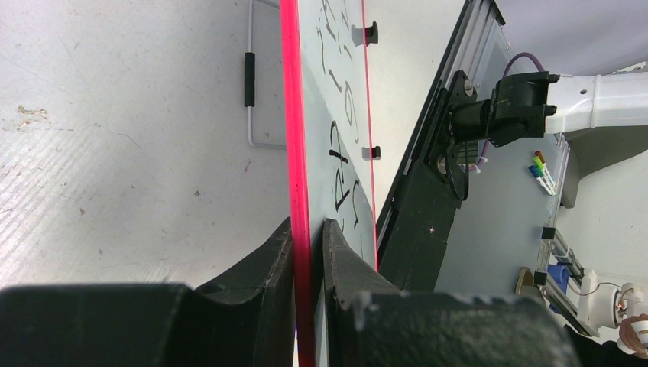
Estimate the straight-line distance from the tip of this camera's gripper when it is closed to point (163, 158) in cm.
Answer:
19.1

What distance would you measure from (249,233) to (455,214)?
378mm

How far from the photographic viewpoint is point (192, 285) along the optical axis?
29.5cm

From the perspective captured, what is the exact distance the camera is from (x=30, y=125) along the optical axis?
0.229 m

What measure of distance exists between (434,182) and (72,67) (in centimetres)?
46.4

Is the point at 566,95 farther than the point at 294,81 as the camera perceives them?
Yes

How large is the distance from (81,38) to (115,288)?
294 mm

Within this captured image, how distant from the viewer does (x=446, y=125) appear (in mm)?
536

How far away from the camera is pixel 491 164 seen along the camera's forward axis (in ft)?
2.120

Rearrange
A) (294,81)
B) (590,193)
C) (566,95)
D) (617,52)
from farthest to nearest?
(590,193), (617,52), (566,95), (294,81)

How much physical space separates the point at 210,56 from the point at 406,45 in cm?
30.4

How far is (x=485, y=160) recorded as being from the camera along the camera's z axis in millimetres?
617

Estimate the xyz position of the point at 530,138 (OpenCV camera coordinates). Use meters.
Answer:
(0.492, -0.115, 0.773)

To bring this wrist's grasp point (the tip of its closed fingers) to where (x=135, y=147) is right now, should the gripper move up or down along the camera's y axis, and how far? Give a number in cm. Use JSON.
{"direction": "up", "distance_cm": 4.9}

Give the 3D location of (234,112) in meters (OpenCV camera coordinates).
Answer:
(-0.085, -0.073, 0.322)

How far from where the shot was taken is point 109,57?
0.259 metres

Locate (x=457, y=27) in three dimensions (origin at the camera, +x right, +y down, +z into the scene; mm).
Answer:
(239, -282, 580)

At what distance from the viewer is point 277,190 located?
1.148 ft

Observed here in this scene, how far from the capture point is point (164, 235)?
282mm

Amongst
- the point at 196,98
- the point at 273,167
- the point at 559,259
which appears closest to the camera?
the point at 196,98

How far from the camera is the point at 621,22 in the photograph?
59.7 centimetres

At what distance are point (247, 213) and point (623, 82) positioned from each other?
18.12 inches

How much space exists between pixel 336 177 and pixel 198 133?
18.4cm

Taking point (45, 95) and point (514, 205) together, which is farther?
point (514, 205)

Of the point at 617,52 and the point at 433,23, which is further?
the point at 617,52

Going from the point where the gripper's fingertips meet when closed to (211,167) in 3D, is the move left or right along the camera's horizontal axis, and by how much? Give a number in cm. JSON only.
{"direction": "left", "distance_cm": 9.8}

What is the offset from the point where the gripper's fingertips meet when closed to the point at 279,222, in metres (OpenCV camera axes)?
(-0.040, 0.020, 0.202)
